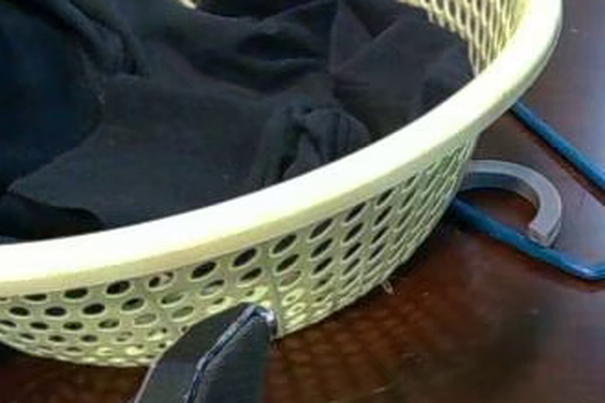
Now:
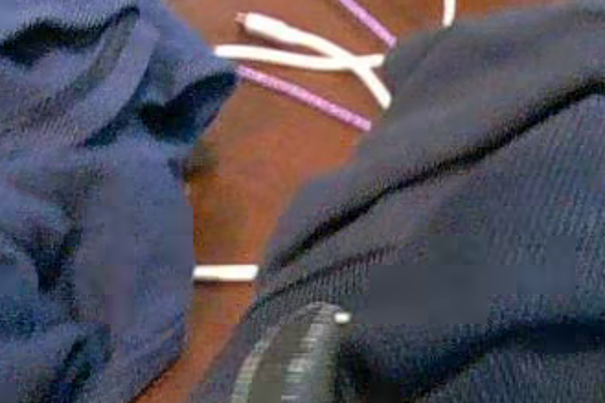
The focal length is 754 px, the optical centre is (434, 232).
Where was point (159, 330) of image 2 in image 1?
out of view
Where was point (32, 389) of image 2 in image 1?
out of view
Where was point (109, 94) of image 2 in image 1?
out of view
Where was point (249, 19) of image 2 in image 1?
out of view
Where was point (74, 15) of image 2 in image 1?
out of view
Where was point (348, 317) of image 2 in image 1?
out of view
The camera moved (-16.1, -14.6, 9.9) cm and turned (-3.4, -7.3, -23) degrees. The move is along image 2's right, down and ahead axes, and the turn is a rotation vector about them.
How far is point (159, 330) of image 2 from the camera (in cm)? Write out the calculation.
In image 1: out of view, so can't triangulate
Estimated depth ≈ 23.9 cm
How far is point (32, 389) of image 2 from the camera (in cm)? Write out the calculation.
In image 1: out of view, so can't triangulate
Estimated depth ≈ 19.4 cm
